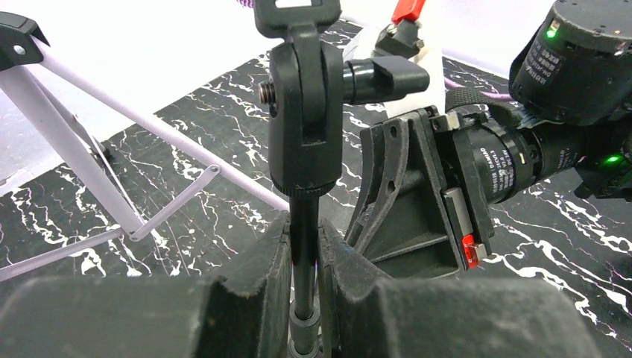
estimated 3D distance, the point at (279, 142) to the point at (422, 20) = 5.9 inches.
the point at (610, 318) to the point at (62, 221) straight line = 25.6 inches.
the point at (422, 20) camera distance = 7.6 inches.
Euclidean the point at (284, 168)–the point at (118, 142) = 20.5 inches.
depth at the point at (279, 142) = 3.7 inches.
